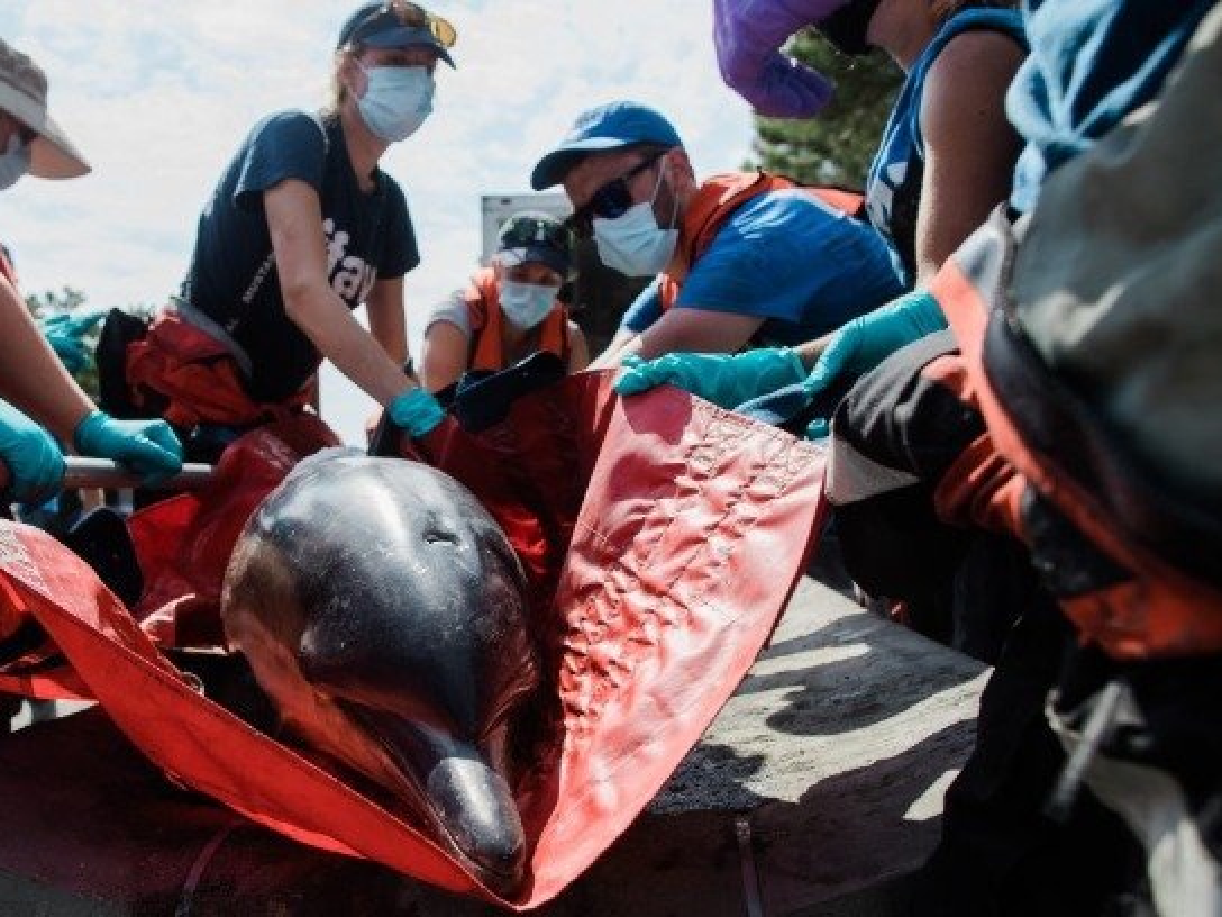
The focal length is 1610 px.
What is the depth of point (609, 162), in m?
2.29
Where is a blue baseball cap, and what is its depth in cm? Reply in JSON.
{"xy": [603, 138], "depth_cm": 227.8}
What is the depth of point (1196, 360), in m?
0.99
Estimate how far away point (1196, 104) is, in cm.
100.5
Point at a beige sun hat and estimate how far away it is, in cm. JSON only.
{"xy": [1, 91], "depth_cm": 262.2}
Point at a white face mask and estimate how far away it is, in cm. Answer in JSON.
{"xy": [636, 239], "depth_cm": 228.4}
